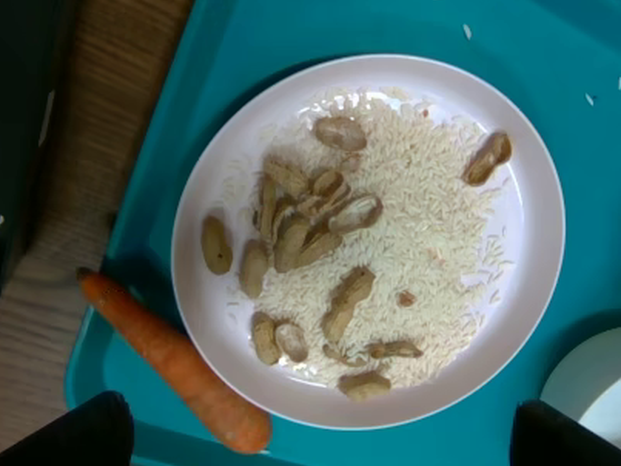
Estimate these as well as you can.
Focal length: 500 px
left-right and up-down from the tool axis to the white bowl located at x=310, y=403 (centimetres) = left by 0.6 and down by 11.9
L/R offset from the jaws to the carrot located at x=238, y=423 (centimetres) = left by 4.1
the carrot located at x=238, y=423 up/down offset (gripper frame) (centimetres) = down by 11.5
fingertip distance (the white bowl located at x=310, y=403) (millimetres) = 174
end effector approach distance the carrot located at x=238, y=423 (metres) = 0.110
